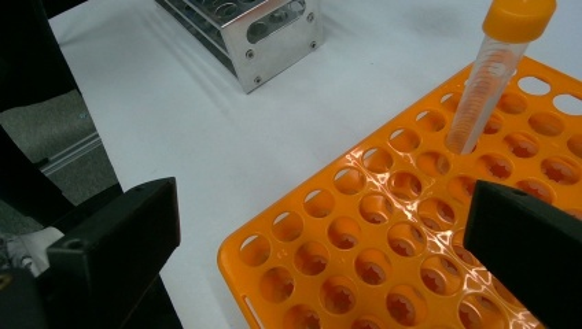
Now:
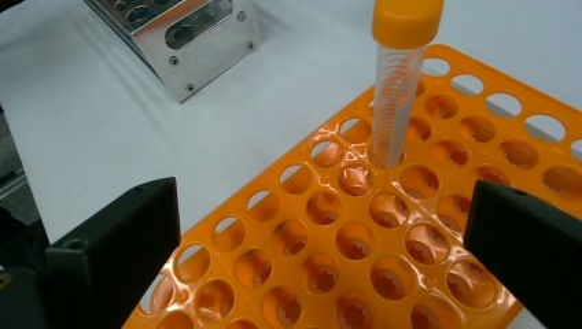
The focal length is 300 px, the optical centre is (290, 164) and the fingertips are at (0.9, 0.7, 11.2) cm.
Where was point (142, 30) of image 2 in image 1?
[231, 24]
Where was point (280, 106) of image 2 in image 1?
[343, 101]
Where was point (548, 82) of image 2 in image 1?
out of view
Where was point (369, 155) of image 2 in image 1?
[446, 142]
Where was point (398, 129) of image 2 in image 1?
[483, 115]
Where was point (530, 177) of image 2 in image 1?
out of view
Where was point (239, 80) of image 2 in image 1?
[302, 75]
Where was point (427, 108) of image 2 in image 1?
[496, 104]
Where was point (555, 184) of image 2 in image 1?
out of view
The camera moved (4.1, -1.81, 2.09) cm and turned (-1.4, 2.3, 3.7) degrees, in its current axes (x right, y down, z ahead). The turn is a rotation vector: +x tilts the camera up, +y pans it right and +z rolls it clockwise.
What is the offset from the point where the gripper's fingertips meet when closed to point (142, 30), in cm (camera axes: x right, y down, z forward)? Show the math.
In image 1: (231, 24)
Lens distortion: small
With the camera's turn undone = (231, 24) rotated by (1.4, -2.3, -3.7) degrees = (208, 18)
Parallax in x = 208 - 142 = 66 px
Pixels from centre = 208 - 290 = -82 px
Depth = (focal length × move right - pixels from centre × move ahead) / parallax = (300 × 4.1 - (-82) × 2.09) / 66 = (1230 - (-171.38)) / 66 = 1401.38 / 66 = 21.2 cm
Right of the camera ≈ -10.6 cm
Down from the camera ≈ -9.6 cm
From the fingertips = (right, down, depth) - fingertips = (-10.6, -9.6, 21.2) - (0.9, 0.7, 11.2) = (-11.5, -10.3, 10.0) cm
If I closed now, would that point be between the fingertips? no
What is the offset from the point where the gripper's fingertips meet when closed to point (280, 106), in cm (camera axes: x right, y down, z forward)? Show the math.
In image 1: (343, 101)
Lens distortion: small
With the camera's turn undone = (343, 101) rotated by (1.4, -2.3, -3.7) degrees = (327, 91)
Parallax in x = 327 - 280 = 47 px
Pixels from centre = 327 - 290 = 37 px
Depth = (focal length × move right - pixels from centre × move ahead) / parallax = (300 × 4.1 - 37 × 2.09) / 47 = (1230 - 77.33) / 47 = 1152.67 / 47 = 24.5 cm
Right of the camera = (x - centre x) × depth / focal length = (280 - 290) × 24.5 / 300 = -0.8 cm
Down from the camera = (y - centre y) × depth / focal length = (106 - 164) × 24.5 / 300 = -4.7 cm
From the fingertips = (right, down, depth) - fingertips = (-0.8, -4.7, 24.5) - (0.9, 0.7, 11.2) = (-1.7, -5.4, 13.3) cm
If I closed now, would that point be between the fingertips? no
